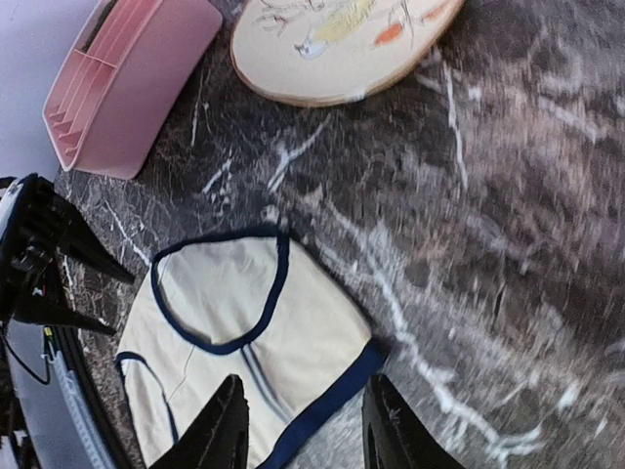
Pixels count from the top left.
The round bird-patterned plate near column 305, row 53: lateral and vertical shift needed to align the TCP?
Right 0 mm, up 113 mm.
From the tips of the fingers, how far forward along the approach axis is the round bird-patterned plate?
208 mm.
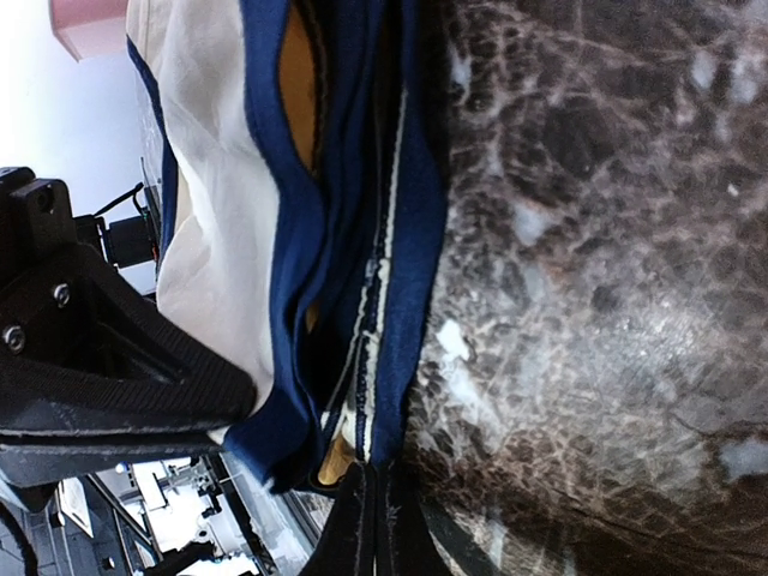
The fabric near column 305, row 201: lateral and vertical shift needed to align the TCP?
Left 11 mm, up 72 mm.
